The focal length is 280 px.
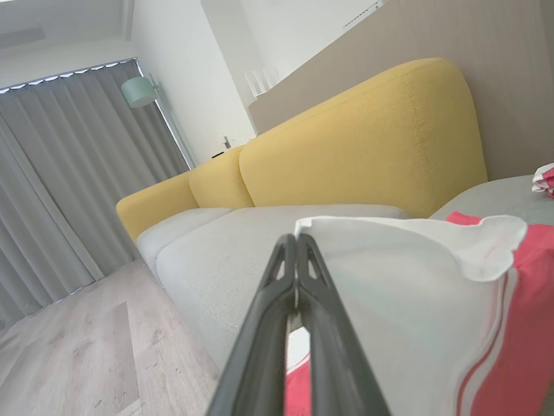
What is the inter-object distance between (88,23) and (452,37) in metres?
3.286

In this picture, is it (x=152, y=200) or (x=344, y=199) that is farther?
(x=152, y=200)

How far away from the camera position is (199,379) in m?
0.917

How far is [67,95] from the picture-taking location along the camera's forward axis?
9.602 ft

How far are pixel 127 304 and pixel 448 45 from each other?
7.130 feet

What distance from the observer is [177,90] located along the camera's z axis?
104.45 inches

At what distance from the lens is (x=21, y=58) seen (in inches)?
106.85

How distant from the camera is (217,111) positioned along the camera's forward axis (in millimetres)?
2174

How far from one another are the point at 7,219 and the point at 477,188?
11.832 feet

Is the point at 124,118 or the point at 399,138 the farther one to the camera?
the point at 124,118

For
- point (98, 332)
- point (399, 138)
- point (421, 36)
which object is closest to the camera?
point (399, 138)

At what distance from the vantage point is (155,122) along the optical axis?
331.9 cm

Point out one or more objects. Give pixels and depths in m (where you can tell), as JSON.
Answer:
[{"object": "garment", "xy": [548, 289]}, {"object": "wooden floor", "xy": [41, 359], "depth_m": 1.593}]

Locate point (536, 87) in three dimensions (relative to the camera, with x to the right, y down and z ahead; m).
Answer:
(0.664, -0.311, 0.670)

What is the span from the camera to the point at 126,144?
317.2cm

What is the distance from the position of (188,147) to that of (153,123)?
0.555m

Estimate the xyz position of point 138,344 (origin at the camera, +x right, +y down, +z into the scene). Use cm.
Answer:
(-64.9, 64.0, 131.9)

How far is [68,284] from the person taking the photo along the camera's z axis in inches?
112.77
